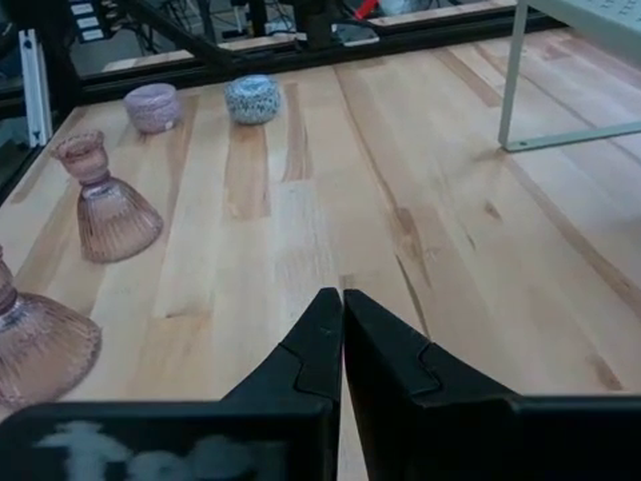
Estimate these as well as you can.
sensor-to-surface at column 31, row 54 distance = 53.4 cm
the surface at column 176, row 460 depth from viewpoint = 3.4 cm
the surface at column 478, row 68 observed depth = 54.4 cm
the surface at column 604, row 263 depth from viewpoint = 28.9 cm
